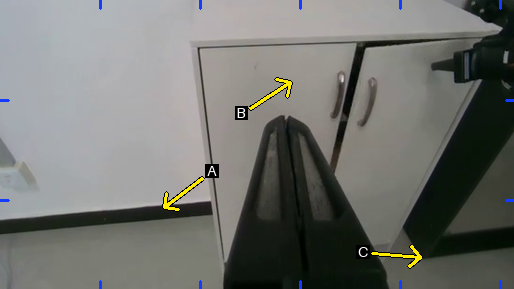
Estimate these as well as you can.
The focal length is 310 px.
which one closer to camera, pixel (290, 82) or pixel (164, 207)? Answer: pixel (290, 82)
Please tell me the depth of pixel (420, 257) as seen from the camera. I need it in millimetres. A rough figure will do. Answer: 1147 mm
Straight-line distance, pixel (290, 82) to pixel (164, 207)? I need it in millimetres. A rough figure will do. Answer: 766 mm
